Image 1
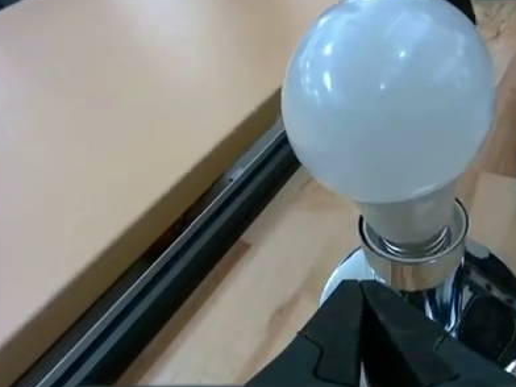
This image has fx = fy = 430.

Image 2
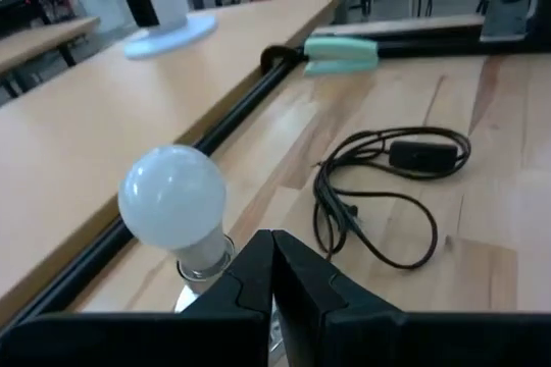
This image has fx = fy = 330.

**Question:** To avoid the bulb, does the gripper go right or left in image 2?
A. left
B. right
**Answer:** B.

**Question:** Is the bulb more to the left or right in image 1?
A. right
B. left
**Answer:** A.

